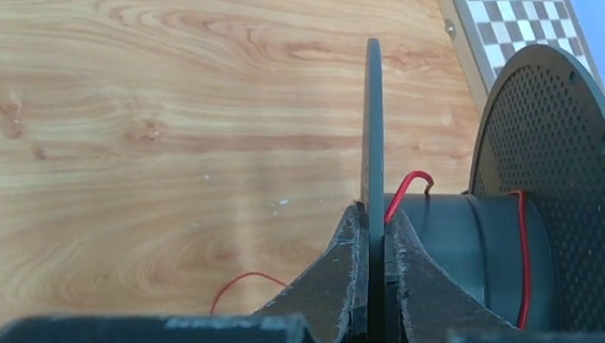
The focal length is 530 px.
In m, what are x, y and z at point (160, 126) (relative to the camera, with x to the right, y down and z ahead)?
(-0.110, -0.036, 0.439)

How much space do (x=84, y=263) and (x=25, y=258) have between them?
0.04 metres

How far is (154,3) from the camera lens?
0.46 meters

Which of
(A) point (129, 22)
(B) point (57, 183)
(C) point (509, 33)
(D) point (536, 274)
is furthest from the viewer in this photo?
(C) point (509, 33)

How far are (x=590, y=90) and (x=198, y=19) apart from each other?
0.40 metres

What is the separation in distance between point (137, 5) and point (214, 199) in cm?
17.2

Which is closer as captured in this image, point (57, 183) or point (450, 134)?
point (57, 183)

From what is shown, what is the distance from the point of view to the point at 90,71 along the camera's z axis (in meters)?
0.42

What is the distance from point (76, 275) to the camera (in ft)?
1.26

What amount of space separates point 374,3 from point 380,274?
0.54 meters

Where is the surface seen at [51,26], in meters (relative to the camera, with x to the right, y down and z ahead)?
(-0.183, -0.108, 0.419)

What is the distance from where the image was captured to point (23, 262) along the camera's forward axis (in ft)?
1.22

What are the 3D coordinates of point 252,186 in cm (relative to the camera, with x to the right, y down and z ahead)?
(-4.0, 1.2, 46.3)

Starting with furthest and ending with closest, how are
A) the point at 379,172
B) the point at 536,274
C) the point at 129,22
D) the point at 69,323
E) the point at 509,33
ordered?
the point at 509,33
the point at 129,22
the point at 536,274
the point at 379,172
the point at 69,323

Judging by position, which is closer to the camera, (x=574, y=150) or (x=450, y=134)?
(x=574, y=150)

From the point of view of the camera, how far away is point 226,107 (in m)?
0.47

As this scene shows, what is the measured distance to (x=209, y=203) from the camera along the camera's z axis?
441mm

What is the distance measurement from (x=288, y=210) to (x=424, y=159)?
0.596ft

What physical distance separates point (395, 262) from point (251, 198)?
0.36 metres

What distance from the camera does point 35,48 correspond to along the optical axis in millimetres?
410

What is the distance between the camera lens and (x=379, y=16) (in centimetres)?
59.4

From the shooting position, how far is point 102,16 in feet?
1.44

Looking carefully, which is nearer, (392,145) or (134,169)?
(134,169)
